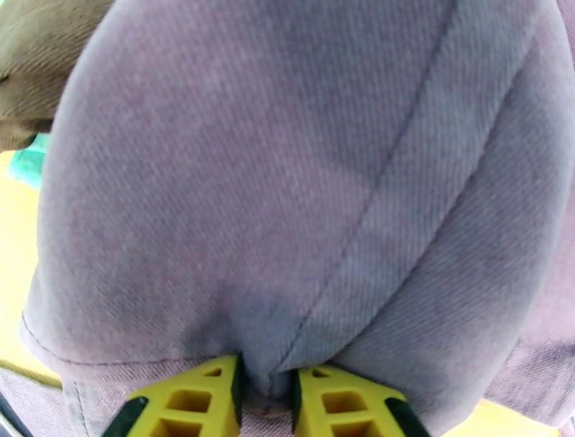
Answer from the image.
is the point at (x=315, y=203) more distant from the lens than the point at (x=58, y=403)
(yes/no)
no
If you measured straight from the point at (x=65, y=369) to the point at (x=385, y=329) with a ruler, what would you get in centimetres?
I get 10.9 cm.
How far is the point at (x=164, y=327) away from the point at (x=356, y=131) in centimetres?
roughly 7.2 cm
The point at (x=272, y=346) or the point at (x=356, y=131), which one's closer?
The point at (x=356, y=131) is the nearer one.
